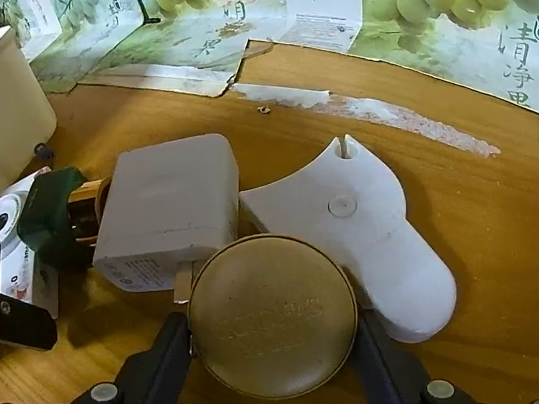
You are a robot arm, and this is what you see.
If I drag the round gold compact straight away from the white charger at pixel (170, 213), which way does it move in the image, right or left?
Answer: Right
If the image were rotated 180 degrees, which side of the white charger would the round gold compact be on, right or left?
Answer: Left
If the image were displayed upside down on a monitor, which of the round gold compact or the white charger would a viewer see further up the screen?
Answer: The round gold compact
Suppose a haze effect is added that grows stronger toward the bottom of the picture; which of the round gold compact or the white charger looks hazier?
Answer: The round gold compact
